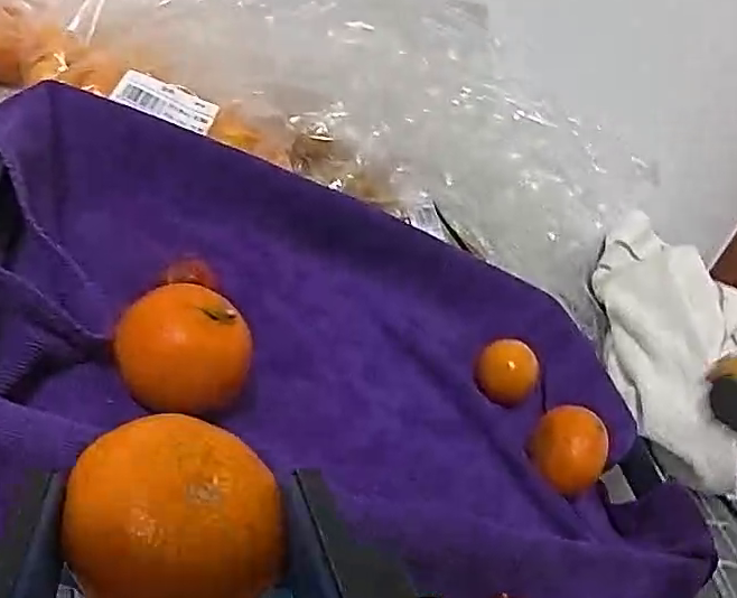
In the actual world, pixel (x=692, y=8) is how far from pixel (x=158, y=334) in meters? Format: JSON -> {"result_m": 0.581}
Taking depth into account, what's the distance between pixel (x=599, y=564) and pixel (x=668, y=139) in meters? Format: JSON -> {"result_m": 0.499}
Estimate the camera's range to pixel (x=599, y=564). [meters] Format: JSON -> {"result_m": 0.235}
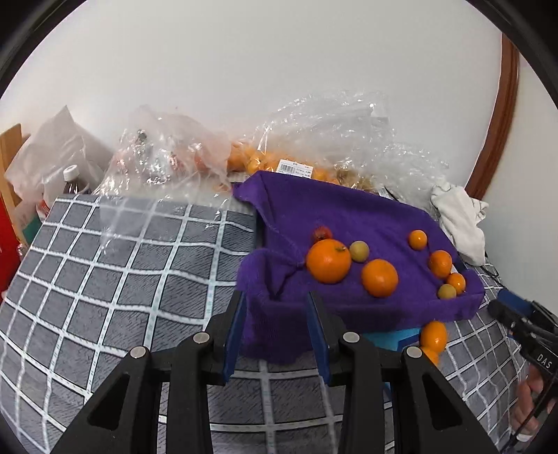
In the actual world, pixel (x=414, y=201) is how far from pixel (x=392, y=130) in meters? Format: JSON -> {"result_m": 0.173}
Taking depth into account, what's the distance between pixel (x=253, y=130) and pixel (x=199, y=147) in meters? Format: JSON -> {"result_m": 0.131}
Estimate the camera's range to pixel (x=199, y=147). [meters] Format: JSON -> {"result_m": 0.264}
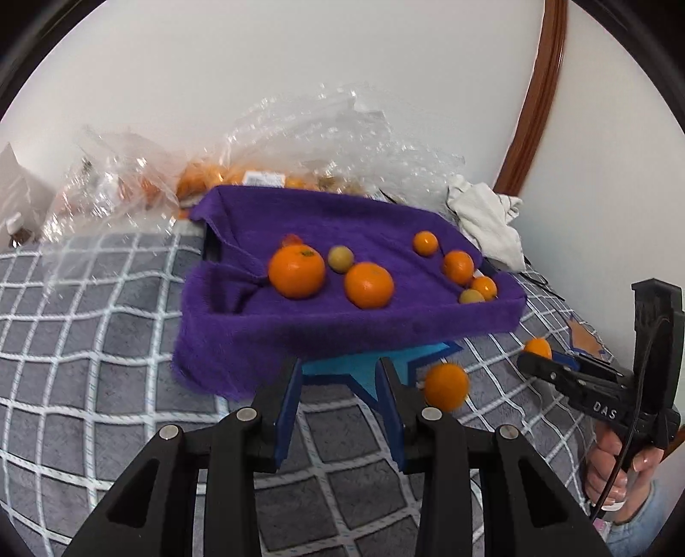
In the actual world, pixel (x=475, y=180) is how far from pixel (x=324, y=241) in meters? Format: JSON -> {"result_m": 0.549}
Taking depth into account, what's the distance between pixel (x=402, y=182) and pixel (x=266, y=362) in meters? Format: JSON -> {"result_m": 0.415}
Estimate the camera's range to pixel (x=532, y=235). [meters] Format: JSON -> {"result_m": 0.560}
